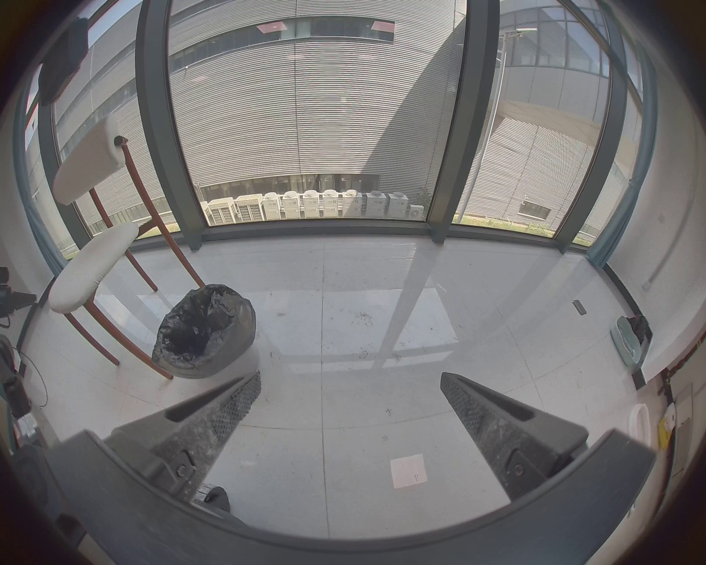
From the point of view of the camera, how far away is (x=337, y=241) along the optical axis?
101.7 cm

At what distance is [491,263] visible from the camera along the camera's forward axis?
95.7cm

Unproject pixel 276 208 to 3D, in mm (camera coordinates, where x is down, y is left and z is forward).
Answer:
(-425, 427, 995)

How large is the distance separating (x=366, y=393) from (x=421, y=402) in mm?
169

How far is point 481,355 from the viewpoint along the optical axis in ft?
1.93

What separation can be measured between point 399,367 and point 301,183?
949 mm

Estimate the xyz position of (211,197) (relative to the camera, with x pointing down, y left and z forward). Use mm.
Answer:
(-495, 814, 894)

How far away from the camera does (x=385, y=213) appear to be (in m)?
1.05

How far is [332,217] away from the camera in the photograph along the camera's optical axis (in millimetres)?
1065

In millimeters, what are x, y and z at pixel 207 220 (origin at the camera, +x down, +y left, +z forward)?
(-388, 894, 976)

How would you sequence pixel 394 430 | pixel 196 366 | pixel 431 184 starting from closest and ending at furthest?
pixel 196 366 < pixel 394 430 < pixel 431 184

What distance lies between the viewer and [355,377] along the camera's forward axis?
549 mm

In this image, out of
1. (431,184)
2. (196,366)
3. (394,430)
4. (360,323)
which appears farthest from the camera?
(431,184)

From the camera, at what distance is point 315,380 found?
1.765ft

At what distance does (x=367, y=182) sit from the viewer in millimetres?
917

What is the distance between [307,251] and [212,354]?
68.9 cm

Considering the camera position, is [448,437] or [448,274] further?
[448,274]

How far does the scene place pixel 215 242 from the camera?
3.259 feet

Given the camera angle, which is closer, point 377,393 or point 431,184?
point 377,393

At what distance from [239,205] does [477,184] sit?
1361mm

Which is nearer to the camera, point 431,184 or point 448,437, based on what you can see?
point 448,437

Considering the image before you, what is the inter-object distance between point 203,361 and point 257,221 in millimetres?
932

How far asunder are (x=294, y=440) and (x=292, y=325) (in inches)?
14.75
